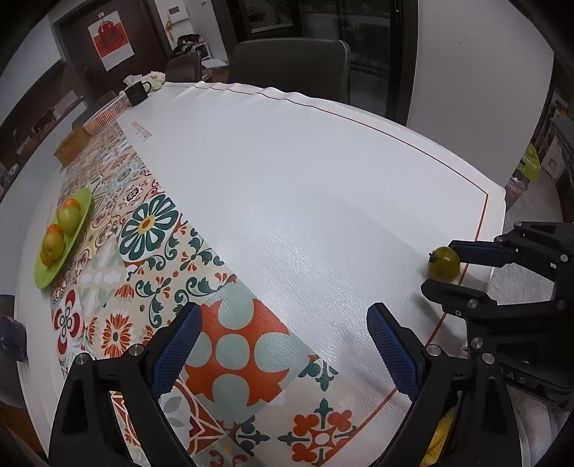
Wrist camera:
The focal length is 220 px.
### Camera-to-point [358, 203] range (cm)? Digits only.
20

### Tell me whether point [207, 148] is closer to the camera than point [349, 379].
nope

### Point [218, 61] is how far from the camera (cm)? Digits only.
144

